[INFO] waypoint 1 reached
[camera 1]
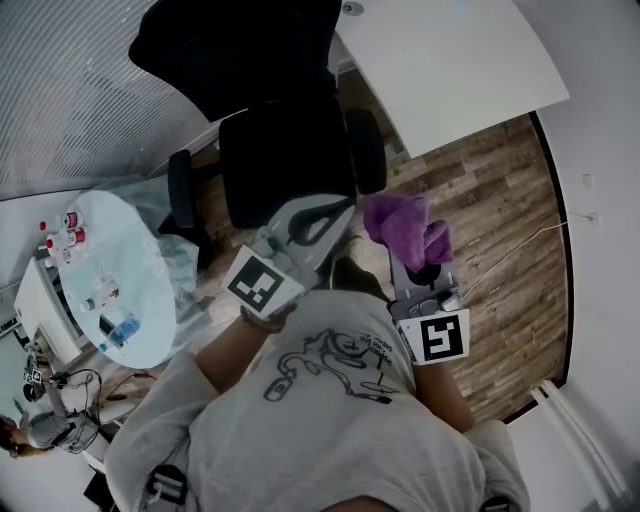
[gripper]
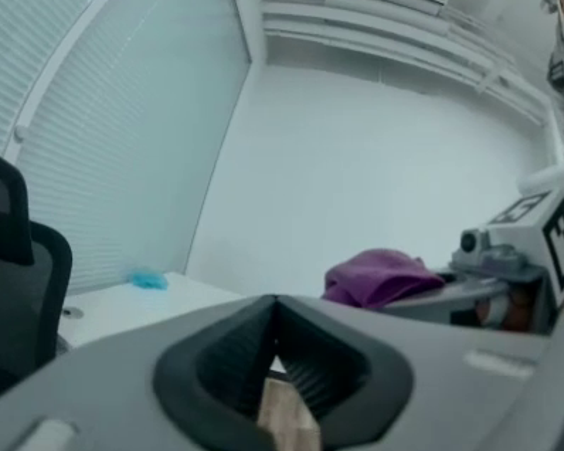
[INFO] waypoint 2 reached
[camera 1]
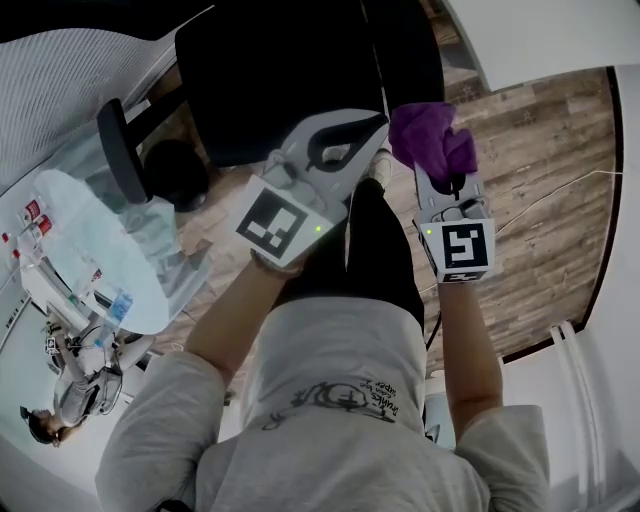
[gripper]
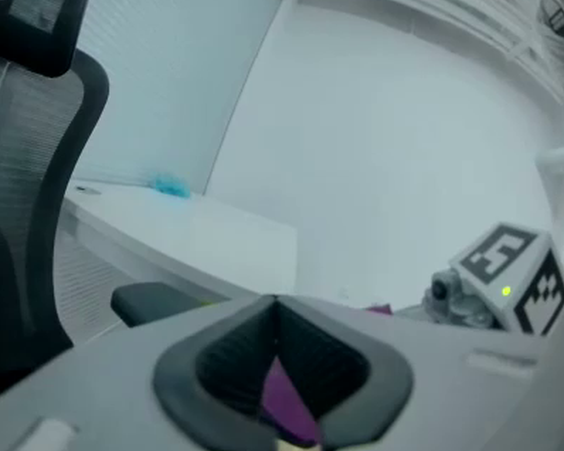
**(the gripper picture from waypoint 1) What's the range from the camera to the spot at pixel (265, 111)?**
157.1 cm

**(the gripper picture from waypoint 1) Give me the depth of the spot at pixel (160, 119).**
73.1 cm

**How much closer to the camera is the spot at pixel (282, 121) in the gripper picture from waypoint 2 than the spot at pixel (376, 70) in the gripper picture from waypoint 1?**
35.7 cm

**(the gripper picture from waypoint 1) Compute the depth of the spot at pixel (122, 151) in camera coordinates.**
59.9 cm

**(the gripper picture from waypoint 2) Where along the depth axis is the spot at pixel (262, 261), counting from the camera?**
43.5 cm

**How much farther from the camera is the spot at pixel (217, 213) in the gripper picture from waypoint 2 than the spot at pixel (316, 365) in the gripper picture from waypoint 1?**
68.5 cm

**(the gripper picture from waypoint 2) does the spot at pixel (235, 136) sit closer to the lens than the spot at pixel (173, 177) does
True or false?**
false

